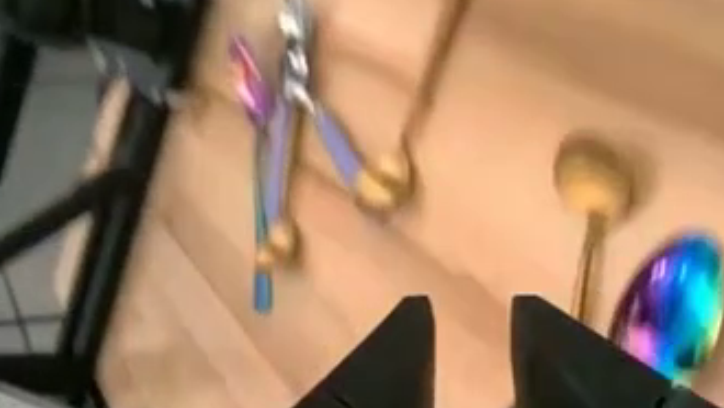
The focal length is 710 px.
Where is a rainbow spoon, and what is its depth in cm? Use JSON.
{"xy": [670, 312], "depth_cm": 27.9}
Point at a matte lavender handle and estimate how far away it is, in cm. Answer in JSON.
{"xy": [334, 132], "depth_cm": 46.9}
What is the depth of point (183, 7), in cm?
64.5
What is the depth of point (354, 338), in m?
0.436
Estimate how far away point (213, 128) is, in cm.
60.6
